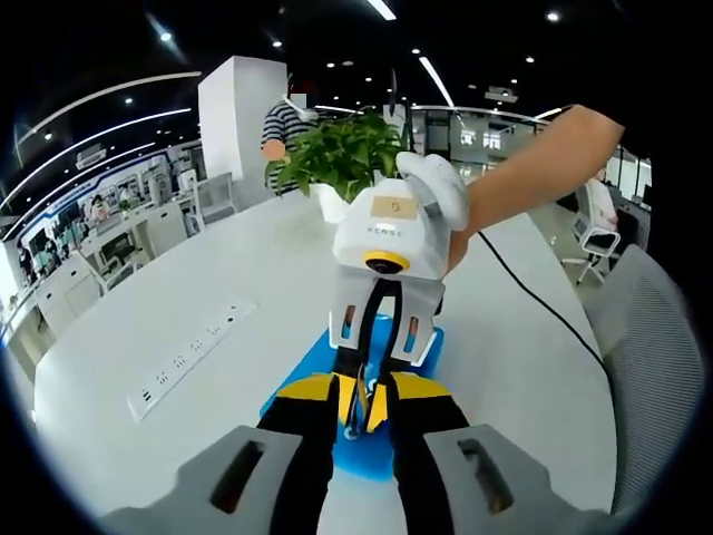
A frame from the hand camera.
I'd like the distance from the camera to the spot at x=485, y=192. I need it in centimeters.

I'd say 19.6 centimeters.

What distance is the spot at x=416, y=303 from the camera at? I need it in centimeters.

That's 17.2 centimeters.

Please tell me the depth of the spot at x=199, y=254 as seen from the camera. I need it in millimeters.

Somewhere near 591 millimeters.

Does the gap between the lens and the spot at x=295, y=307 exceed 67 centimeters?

no

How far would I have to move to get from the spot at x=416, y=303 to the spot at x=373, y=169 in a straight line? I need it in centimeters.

My estimate is 50.9 centimeters.

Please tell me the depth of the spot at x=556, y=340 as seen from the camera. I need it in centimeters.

The camera is 24.4 centimeters from the spot at x=556, y=340.

